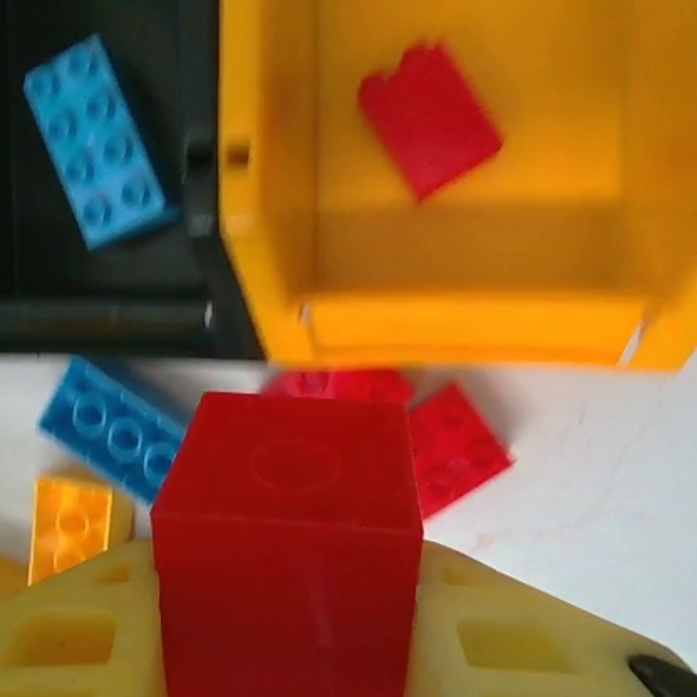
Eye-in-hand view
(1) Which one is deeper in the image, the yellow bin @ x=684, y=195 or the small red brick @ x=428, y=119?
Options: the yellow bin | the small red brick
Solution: the small red brick
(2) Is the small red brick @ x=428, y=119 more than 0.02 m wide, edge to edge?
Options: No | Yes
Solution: Yes
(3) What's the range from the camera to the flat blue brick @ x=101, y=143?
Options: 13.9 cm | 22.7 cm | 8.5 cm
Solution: 22.7 cm
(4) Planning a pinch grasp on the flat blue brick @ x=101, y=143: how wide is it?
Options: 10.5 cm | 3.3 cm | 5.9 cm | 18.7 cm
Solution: 3.3 cm
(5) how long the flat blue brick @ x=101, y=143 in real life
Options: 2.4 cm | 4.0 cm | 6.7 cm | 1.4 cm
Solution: 6.7 cm
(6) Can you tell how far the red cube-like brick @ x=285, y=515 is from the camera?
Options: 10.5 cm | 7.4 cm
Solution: 7.4 cm
